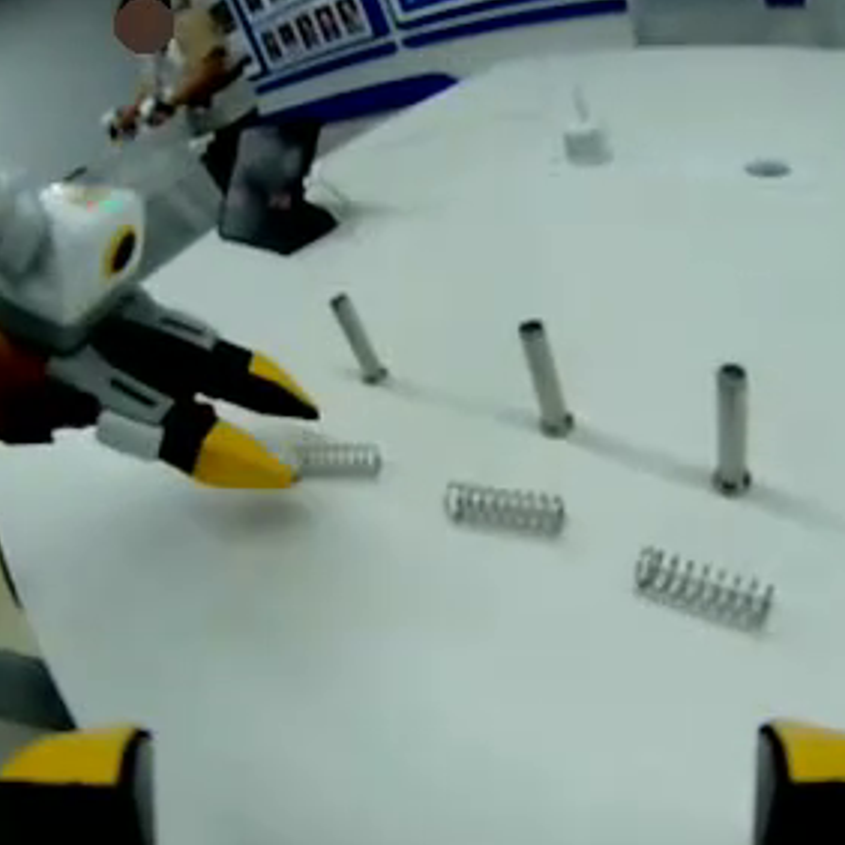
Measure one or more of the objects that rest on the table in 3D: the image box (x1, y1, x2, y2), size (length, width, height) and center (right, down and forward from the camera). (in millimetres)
1. metal cylindrical rod: [713, 363, 752, 494]; [12, 6, 57]; [117, 6, 216] mm

